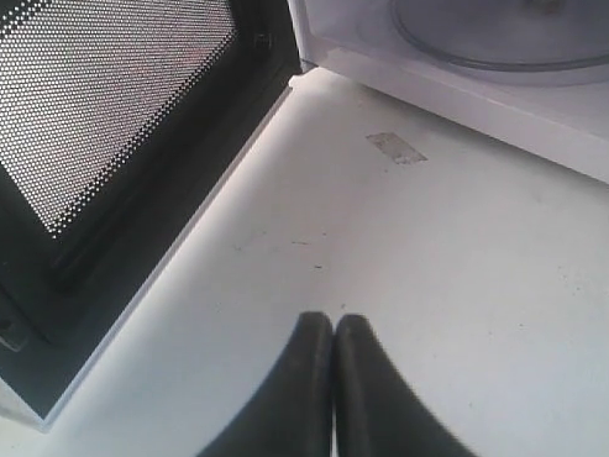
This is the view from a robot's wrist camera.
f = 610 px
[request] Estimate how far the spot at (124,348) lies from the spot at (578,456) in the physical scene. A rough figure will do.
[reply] 26 cm
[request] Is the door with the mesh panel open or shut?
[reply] Open
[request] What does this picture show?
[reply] It shows a white surface in front of what looks like an open microwave, with dark gripper fingers at the bottom edge.
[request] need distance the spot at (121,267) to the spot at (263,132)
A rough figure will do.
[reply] 18 cm
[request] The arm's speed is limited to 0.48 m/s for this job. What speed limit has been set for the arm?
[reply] The arm's speed limit is 0.48 m/s.
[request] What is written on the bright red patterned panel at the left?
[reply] The panel at the left is black with a mesh of small dots, not red, and no writing can be seen on it.
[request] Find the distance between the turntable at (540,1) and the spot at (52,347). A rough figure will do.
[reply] 43 cm
